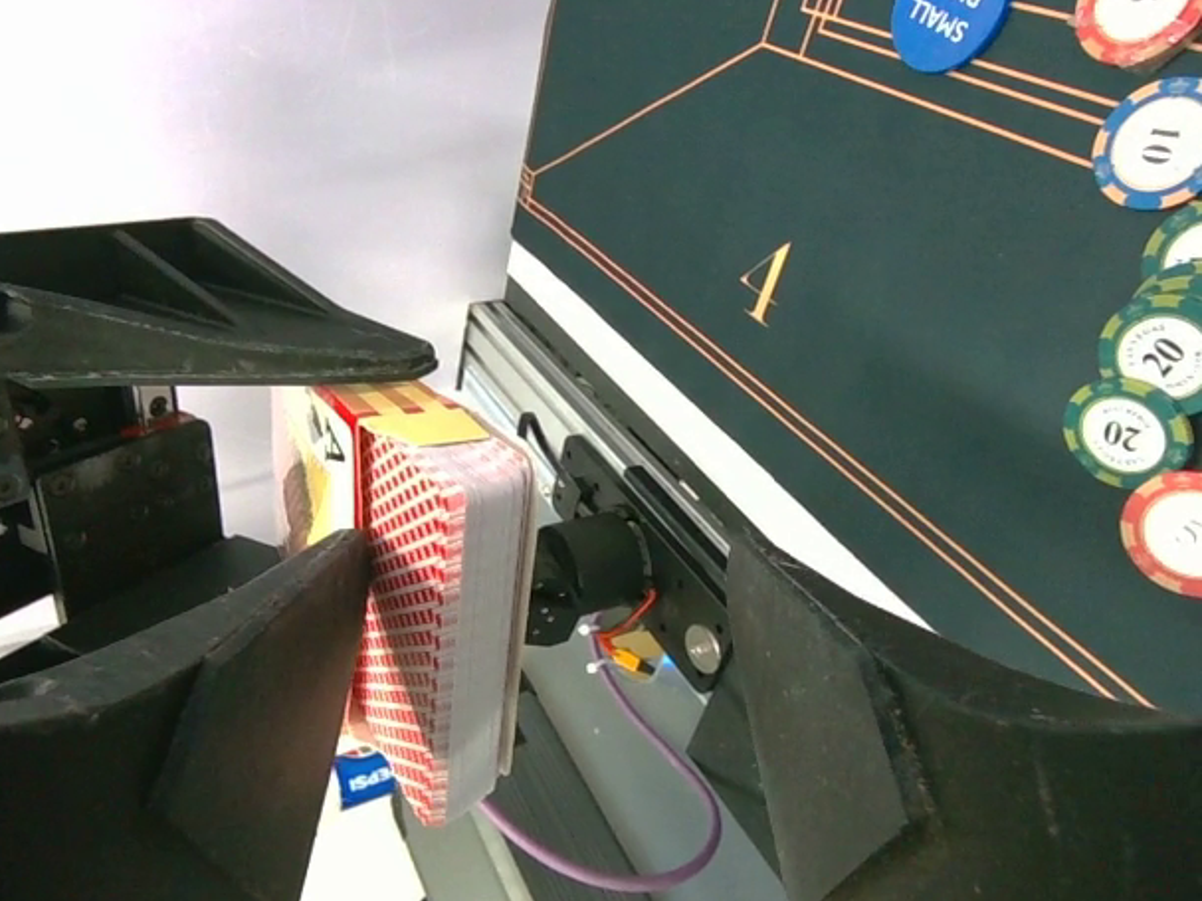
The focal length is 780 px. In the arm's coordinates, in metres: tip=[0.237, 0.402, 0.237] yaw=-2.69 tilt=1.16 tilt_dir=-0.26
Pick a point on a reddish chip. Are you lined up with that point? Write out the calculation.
Reddish chip: at (1159, 527)
Where the gripper would land if it went straight down: (548, 544)
Offset right in the picture ≈ 0.016 m
Offset up in the picture ≈ -0.028 m, after correcting for the viewing angle (in raw pixels, the point is above the landing spot)
Picture right, in the arm's axes = (cos(yaw), sin(yaw)) = (cos(-2.69), sin(-2.69)) = (-0.900, -0.436)
Picture up, in the arm's axes = (-sin(yaw), cos(yaw)) = (0.436, -0.900)
Move = offset right × picture right + offset up × picture up = 0.016 × (-0.900, -0.436) + (-0.028) × (0.436, -0.900) = (-0.027, 0.018) m
New position = tip + move = (0.237, 0.402) + (-0.027, 0.018) = (0.210, 0.420) m
Length of the move = √((-0.027)² + 0.018²) = 0.032 m
Lined up (within 0.02 m)? 0.032 ≥ 0.02, so no
